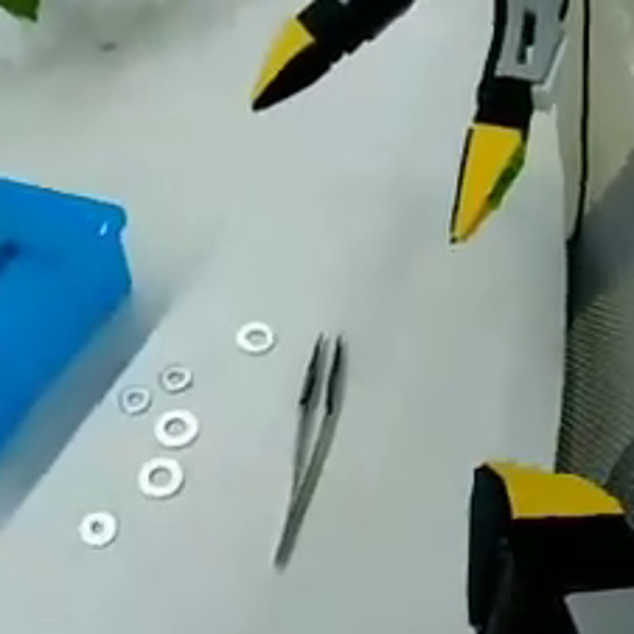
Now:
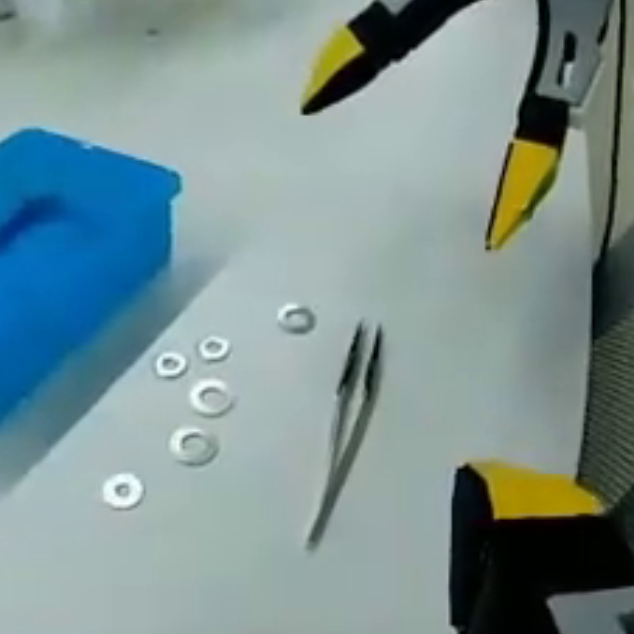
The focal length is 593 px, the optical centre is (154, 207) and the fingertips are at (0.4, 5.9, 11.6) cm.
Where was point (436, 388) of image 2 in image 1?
[406, 394]
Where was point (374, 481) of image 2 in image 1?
[345, 497]
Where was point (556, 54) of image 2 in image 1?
[515, 32]
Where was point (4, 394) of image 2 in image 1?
out of view
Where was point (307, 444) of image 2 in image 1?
[270, 466]
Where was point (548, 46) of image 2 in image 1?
[506, 25]
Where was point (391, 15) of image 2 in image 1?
[341, 5]
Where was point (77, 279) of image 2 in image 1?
[40, 321]
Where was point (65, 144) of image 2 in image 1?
[18, 188]
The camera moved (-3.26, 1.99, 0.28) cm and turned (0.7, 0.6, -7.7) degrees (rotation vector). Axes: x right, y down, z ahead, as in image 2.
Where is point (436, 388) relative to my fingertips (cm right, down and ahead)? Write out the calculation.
Match in image 1: (406, 394)
Lens distortion: too large to triangulate
Depth by eye ≈ 24.9 cm
Right of the camera ≈ 13.4 cm
Down from the camera ≈ 8.6 cm
From the fingertips = (right, down, depth) - fingertips = (13.4, 8.6, 24.9) - (0.4, 5.9, 11.6) = (13.0, 2.7, 13.3) cm
Between the fingers? no
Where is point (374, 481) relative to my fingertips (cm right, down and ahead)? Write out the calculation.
Match in image 1: (345, 497)
Lens distortion: too large to triangulate
Depth by eye ≈ 21.4 cm
Right of the camera ≈ 9.1 cm
Down from the camera ≈ 11.4 cm
From the fingertips = (right, down, depth) - fingertips = (9.1, 11.4, 21.4) - (0.4, 5.9, 11.6) = (8.7, 5.5, 9.8) cm
Between the fingers? no
